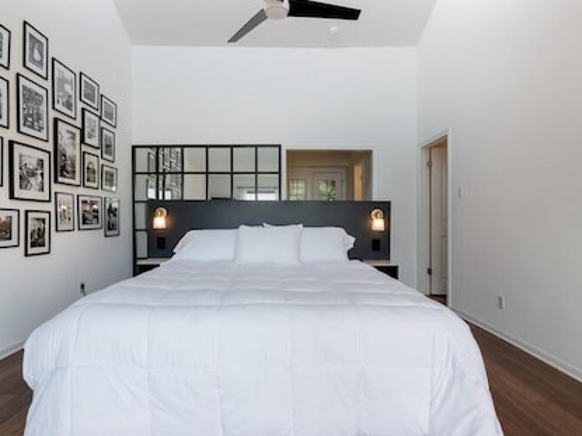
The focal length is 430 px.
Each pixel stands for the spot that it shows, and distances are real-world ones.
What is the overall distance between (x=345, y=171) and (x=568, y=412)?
6146 mm

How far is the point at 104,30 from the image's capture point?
4238 millimetres

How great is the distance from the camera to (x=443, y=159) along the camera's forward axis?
17.7 ft

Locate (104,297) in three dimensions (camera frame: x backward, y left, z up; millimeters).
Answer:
(-1903, 846, -359)

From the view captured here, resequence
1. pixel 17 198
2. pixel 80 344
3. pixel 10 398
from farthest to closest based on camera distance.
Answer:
pixel 17 198 > pixel 10 398 > pixel 80 344

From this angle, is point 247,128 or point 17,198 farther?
point 247,128

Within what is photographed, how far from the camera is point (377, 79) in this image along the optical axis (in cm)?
523

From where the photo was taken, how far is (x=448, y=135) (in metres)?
4.46

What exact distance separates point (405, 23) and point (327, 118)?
4.47 ft

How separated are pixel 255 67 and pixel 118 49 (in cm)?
158

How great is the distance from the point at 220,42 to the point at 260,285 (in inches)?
145

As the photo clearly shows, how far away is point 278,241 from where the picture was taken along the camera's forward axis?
3.59 metres

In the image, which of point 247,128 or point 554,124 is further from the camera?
point 247,128

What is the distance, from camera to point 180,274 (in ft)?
9.13

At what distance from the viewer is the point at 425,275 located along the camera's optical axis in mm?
5236

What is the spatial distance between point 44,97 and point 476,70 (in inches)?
144

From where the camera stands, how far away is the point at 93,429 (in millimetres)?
1658

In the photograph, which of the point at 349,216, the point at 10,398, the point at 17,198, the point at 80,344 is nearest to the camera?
the point at 80,344

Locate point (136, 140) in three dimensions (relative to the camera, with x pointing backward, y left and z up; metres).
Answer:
(-5.08, 1.89, 0.94)

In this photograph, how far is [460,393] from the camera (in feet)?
5.55

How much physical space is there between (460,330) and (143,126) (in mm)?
4424

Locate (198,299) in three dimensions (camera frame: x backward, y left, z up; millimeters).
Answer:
(-1920, 421, -364)

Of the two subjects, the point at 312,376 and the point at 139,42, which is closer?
the point at 312,376
